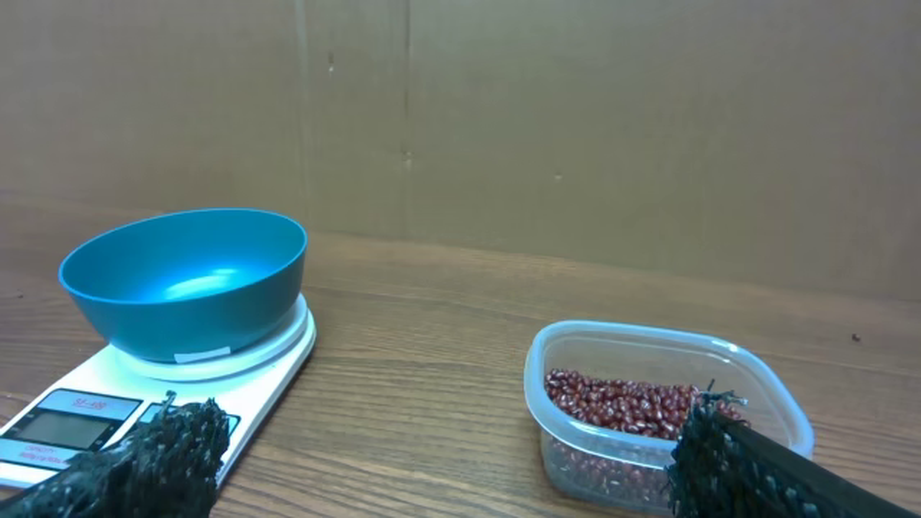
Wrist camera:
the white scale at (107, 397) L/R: left
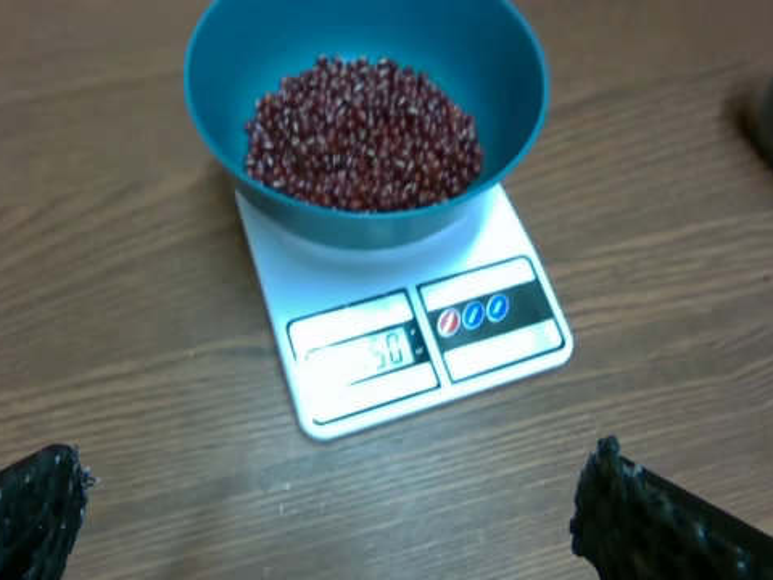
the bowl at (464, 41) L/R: right
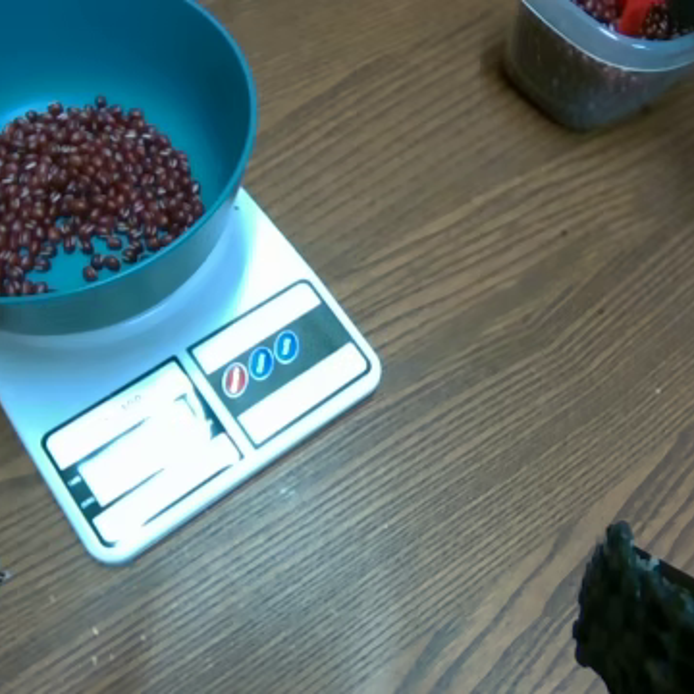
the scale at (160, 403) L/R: left
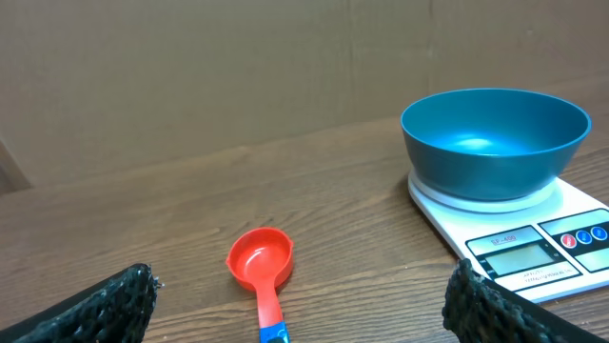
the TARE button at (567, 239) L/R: right
